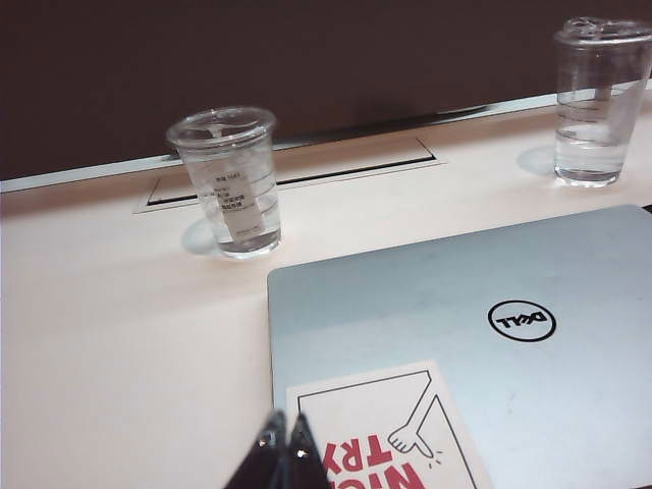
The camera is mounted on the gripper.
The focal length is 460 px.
1. What depth does the camera see point (63, 69) at? Tell me briefly.
The camera's distance to point (63, 69) comes out to 605 millimeters.
2. point (381, 326) further from lens than point (330, 179)
Yes or no?
no
3. How far apart, point to point, are point (384, 248) and point (330, 179)? Tell me briefly.
Between point (384, 248) and point (330, 179), the distance is 185 millimeters.
